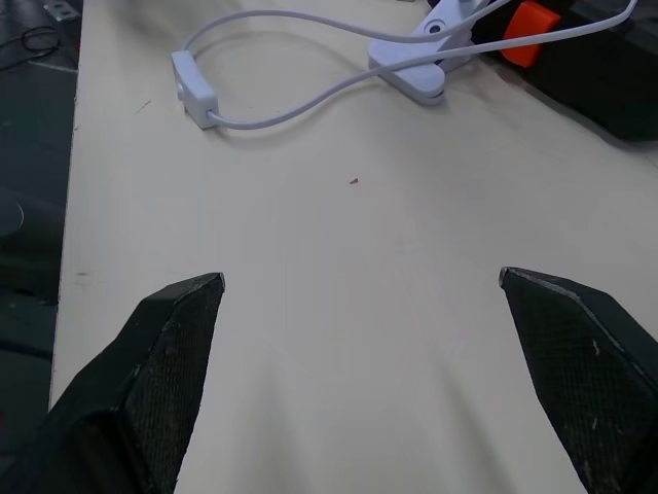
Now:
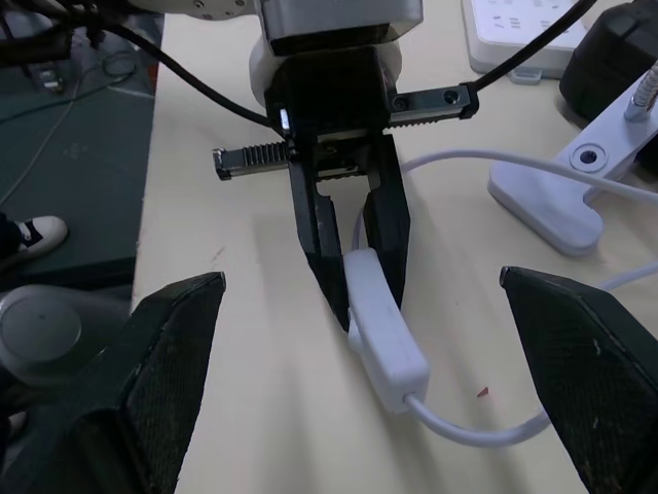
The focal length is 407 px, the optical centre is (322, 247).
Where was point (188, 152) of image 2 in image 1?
[115, 38]
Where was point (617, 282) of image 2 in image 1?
[459, 120]
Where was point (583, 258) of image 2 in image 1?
[436, 106]
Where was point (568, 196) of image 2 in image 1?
[421, 59]
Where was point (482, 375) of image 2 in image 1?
[354, 171]
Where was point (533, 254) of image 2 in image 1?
[398, 104]
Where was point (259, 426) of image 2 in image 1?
[181, 202]
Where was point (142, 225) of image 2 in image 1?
[77, 86]
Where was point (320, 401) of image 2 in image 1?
[229, 188]
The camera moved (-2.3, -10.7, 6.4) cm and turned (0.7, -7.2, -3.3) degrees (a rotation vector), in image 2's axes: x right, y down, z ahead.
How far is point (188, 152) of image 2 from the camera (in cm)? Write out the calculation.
In image 1: (115, 38)
Lens distortion: small
Corrected for the turn = (115, 38) rotated by (-0.7, 7.2, 3.3) degrees = (188, 45)
Disparity in y = 45 − 152 = -107 px
Pixels from centre = 45 − 247 = -202 px
Depth = (focal length × move down − pixels from centre × move ahead) / disparity = (407 × (-10.7) − (-202) × 6.4) / (-107) = (-4354.9 − (-1292.8)) / (-107) = -3062.1 / (-107) = 28.6 cm
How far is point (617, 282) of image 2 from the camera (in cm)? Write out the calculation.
In image 1: (459, 120)
Lens distortion: small
Corrected for the turn = (459, 120) rotated by (-0.7, 7.2, 3.3) degrees = (526, 129)
Disparity in y = 129 − 282 = -153 px
Pixels from centre = 129 − 247 = -118 px
Depth = (focal length × move down − pixels from centre × move ahead) / disparity = (407 × (-10.7) − (-118) × 6.4) / (-153) = (-4354.9 − (-755.2)) / (-153) = -3599.7 / (-153) = 23.5 cm
